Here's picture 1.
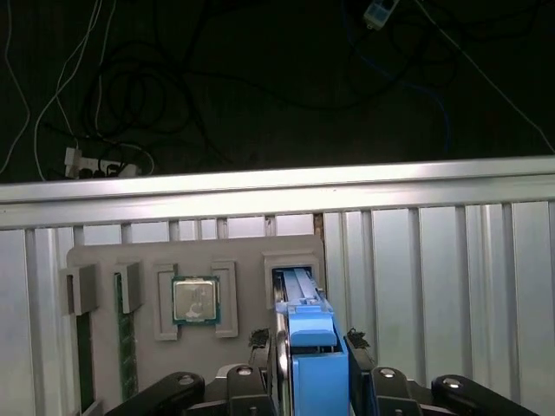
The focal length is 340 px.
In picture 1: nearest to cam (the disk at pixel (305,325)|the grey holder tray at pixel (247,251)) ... the disk
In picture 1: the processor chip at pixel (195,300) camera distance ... 258 millimeters
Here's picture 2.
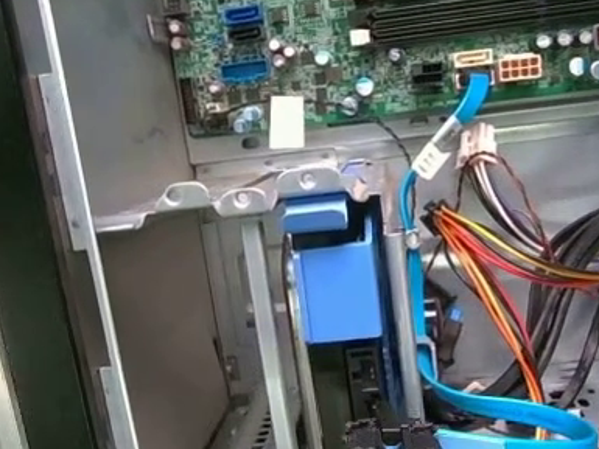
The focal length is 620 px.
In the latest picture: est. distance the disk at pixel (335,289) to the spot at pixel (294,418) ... 43 millimeters
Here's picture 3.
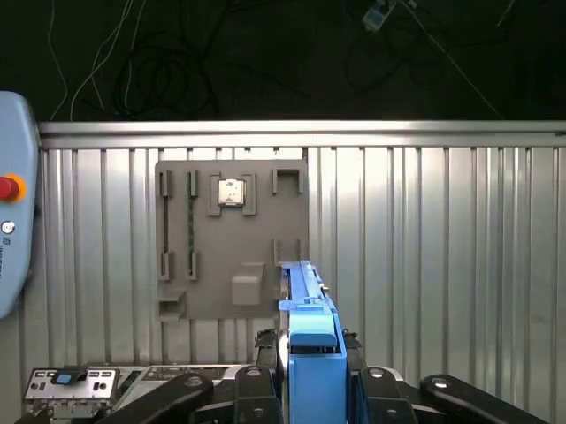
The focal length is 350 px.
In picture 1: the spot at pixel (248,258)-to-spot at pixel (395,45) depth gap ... 801 millimeters
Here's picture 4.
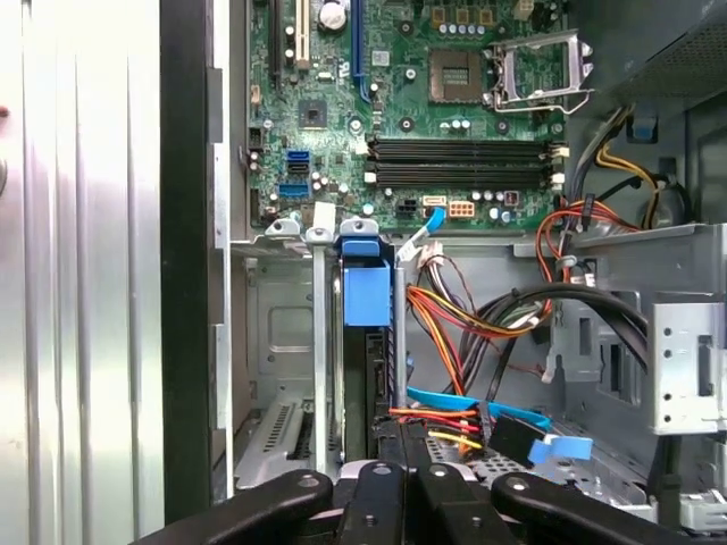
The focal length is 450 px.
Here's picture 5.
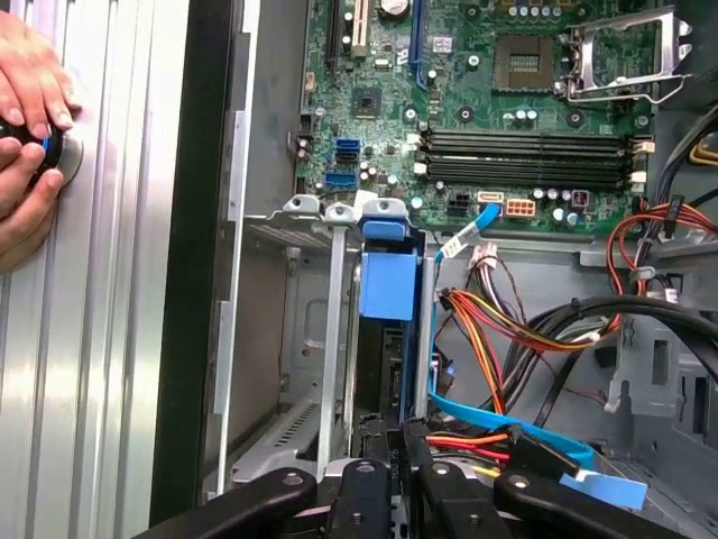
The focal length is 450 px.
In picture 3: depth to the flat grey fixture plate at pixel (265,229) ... 473 millimeters
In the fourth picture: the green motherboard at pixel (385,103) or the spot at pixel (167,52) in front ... the spot at pixel (167,52)
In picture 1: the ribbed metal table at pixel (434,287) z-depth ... 281 millimeters
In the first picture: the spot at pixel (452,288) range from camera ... 281 millimeters
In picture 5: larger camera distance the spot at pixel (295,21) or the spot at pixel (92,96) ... the spot at pixel (92,96)
